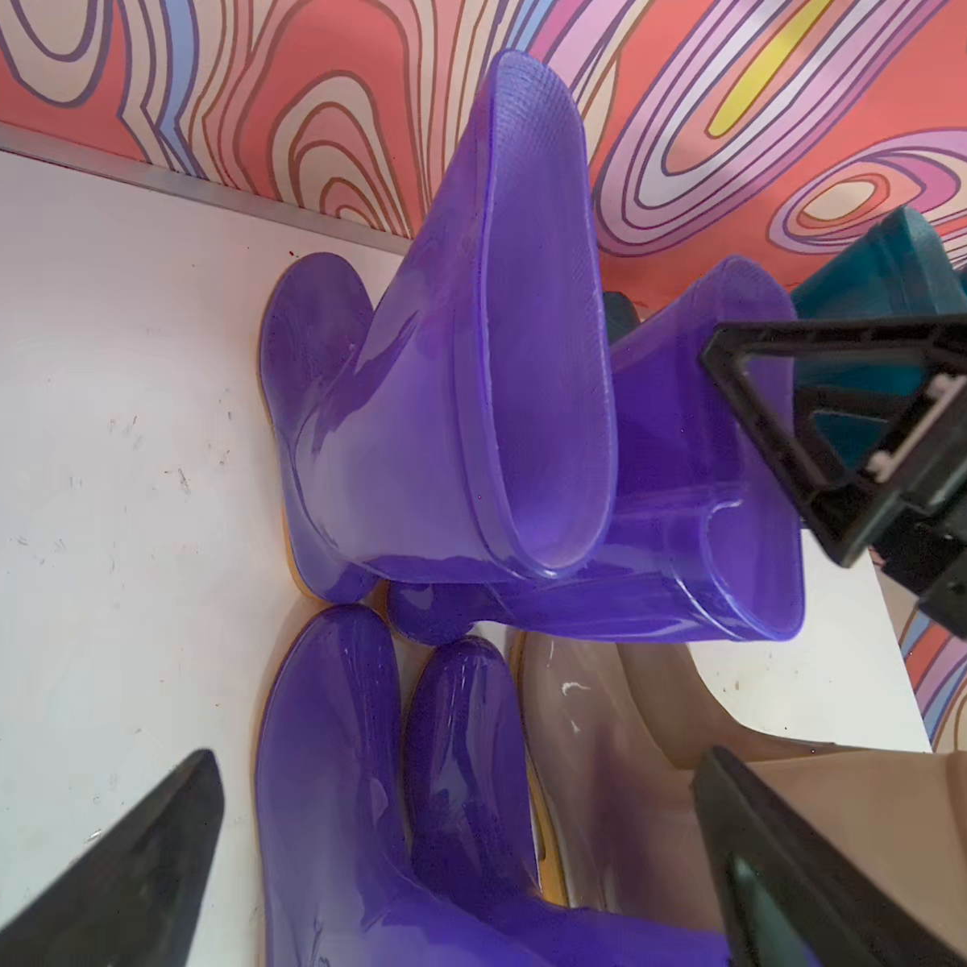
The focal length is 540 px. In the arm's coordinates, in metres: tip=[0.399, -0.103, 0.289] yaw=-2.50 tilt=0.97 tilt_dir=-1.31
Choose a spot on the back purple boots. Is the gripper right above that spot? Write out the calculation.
Back purple boots: at (485, 377)
Going straight down, the gripper lands at: (234, 743)
Offset right in the image ≈ 0.014 m
Offset up in the image ≈ 0.088 m
Image right, in the arm's axes = (cos(yaw), sin(yaw)) = (cos(-2.50), sin(-2.50)) = (-0.801, -0.598)
Image up, in the arm's axes = (-sin(yaw), cos(yaw)) = (0.598, -0.801)
Move = offset right * image right + offset up * image up = 0.014 * (-0.801, -0.598) + 0.088 * (0.598, -0.801) = (0.041, -0.079) m
Goal = tip + move = (0.399, -0.103) + (0.041, -0.079) = (0.440, -0.182) m
Distance to move = sqrt(0.041^2 + (-0.079)^2) = 0.089 m
Lined up (within 0.02 m)? 0.089 >= 0.02, so no
